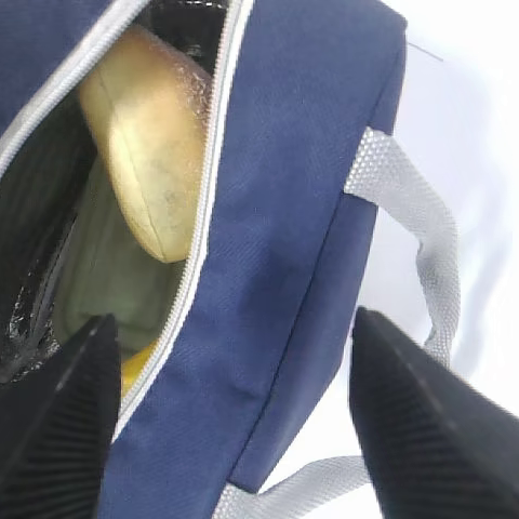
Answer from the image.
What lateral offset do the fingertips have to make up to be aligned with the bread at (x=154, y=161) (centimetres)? Just about 3.0 centimetres to the left.
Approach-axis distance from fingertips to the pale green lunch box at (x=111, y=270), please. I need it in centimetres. 16.4 centimetres in the pointing direction.
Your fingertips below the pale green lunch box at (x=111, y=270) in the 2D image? Yes.
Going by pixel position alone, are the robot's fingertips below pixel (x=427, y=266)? Yes.
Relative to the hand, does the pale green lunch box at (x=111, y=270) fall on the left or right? Should be left.
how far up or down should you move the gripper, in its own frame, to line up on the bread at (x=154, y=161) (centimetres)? Go 1.3 centimetres up.
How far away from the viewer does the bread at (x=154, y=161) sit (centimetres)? About 21.5 centimetres.
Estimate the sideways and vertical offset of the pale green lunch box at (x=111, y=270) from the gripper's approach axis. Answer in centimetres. You'd move 6.5 centimetres to the left and 6.5 centimetres down.
